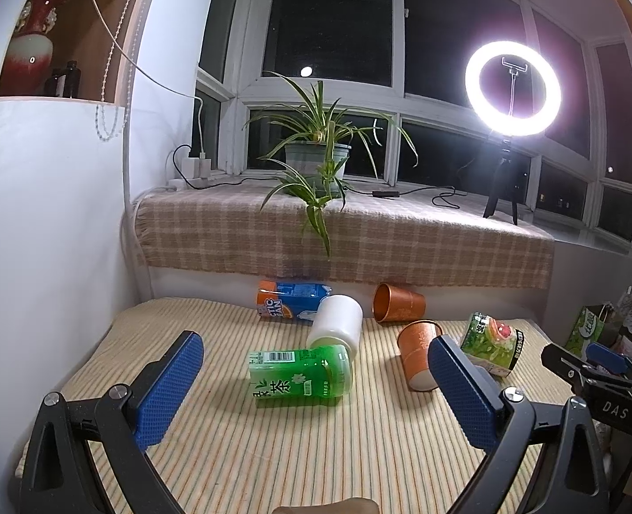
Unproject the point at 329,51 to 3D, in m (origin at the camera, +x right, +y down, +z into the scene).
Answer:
(0.065, -0.935, 0.980)

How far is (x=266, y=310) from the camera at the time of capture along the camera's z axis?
1.462 feet

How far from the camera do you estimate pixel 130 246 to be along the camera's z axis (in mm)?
462

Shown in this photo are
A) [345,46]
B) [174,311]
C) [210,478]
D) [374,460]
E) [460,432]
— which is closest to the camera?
[210,478]

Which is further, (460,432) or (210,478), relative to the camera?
(460,432)

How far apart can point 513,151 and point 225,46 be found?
5.020 feet

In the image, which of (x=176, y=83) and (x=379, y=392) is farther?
(x=176, y=83)

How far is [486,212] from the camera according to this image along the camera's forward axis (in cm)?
55.8

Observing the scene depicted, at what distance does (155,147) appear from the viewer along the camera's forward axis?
509mm

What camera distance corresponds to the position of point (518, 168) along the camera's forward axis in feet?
3.784

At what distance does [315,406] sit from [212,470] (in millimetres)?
147

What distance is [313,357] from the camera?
0.971 ft

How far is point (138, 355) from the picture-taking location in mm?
321

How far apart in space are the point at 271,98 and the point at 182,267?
35.23 inches

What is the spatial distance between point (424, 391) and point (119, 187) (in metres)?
0.627

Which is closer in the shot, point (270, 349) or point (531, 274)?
point (270, 349)

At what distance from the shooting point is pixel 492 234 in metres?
0.462

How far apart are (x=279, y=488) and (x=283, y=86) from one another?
1.275m

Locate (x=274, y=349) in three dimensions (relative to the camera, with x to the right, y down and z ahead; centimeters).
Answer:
(-6.3, 14.0, 39.2)

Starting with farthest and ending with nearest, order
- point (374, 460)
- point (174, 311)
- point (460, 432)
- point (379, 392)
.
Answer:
point (174, 311) > point (379, 392) > point (460, 432) > point (374, 460)

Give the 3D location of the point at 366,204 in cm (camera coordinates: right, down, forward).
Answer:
(9.7, -10.1, 51.1)

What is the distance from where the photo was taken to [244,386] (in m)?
0.315

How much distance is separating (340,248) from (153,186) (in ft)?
1.445
